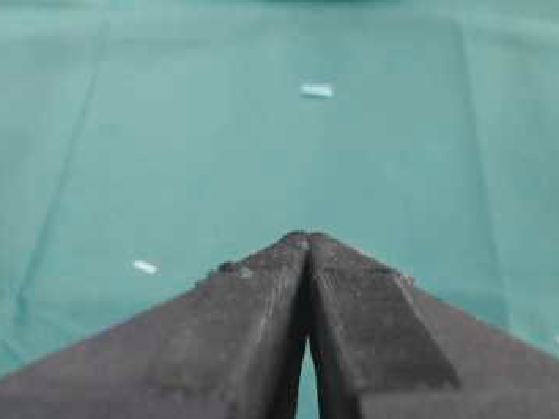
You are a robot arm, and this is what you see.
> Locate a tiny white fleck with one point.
[142, 266]
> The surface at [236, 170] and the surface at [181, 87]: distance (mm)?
92
